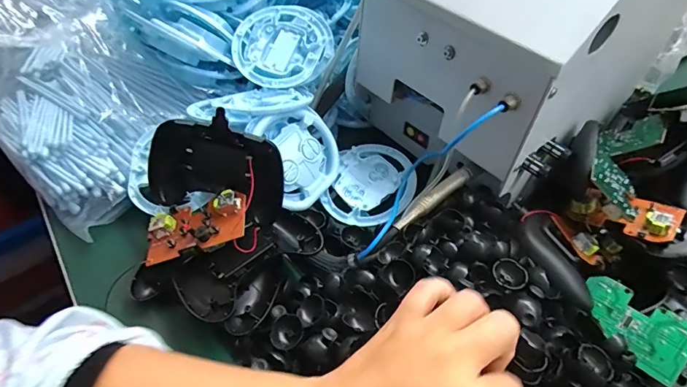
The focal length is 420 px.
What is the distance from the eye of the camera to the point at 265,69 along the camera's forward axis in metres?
0.48

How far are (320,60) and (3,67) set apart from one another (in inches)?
15.04

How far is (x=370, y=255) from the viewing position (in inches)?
14.73

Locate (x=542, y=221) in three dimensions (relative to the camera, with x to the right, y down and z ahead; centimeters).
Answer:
(19.2, 2.7, 39.5)

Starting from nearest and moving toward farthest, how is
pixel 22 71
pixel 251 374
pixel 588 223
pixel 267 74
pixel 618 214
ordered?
pixel 251 374 < pixel 618 214 < pixel 588 223 < pixel 267 74 < pixel 22 71

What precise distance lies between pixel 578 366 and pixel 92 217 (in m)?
0.45

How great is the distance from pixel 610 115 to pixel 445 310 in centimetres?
43.6

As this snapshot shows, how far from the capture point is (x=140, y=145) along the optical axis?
0.44m

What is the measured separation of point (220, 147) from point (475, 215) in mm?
248

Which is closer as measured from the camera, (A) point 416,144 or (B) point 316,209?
(B) point 316,209

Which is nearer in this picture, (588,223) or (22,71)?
(588,223)

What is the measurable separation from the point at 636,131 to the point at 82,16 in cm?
66.9

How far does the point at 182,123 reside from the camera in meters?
0.37

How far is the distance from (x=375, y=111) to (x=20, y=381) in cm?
44.9

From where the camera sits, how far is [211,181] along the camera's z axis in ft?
1.31

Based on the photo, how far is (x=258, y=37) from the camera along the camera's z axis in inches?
19.96

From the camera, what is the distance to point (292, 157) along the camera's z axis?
0.43 meters

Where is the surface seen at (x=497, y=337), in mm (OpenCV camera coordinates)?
(80, 74, 212)

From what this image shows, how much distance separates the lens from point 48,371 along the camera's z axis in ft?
0.64

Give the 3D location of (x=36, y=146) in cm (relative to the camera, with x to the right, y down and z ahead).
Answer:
(-32.9, -5.1, 46.3)

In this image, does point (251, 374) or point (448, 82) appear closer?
point (251, 374)

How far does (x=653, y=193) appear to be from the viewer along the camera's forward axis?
43.0 centimetres

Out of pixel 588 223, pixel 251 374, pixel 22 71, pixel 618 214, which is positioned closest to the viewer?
pixel 251 374
